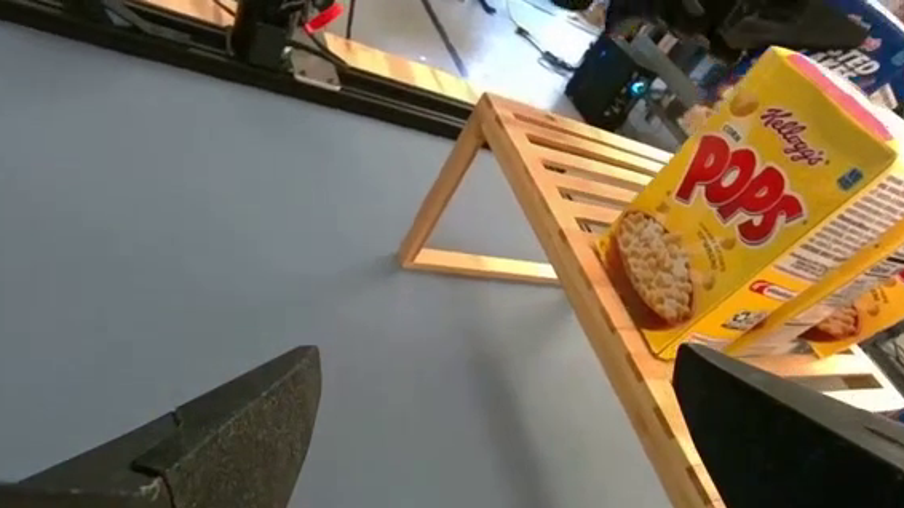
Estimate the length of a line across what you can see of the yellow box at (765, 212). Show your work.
Physical span ≈ 7.8 cm
Edges: (703, 129), (816, 280)
Span in the image = sqrt((816 - 703)^2 + (280 - 129)^2) = 189 px
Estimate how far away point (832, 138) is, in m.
0.180
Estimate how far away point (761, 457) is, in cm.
8.1
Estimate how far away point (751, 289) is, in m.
0.206
